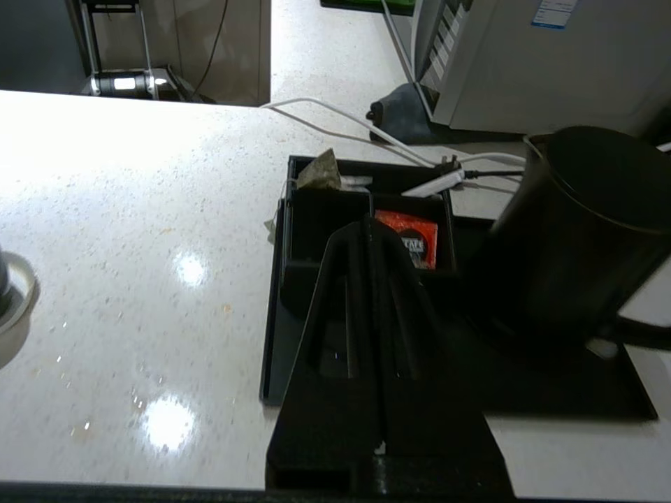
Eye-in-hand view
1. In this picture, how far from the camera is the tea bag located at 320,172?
It's 0.425 m away.
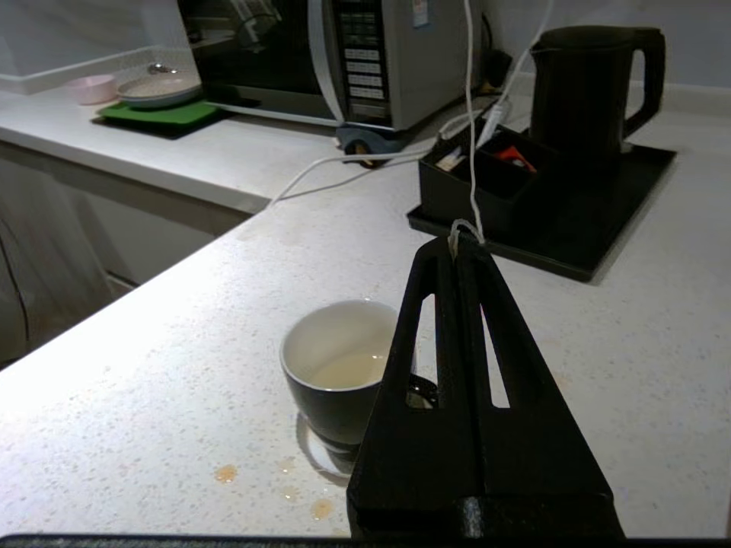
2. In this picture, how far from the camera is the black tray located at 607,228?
It's 0.566 m away.
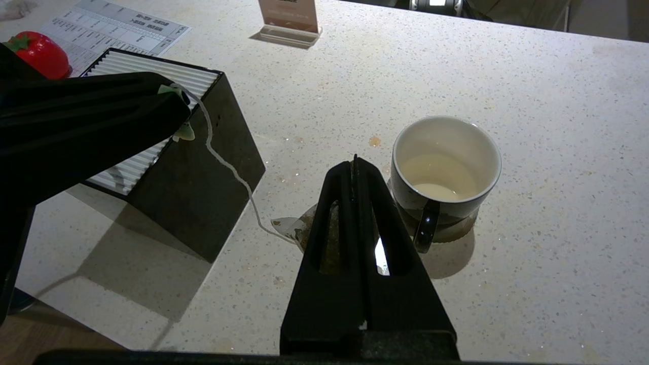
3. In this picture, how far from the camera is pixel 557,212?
It's 0.339 m away.
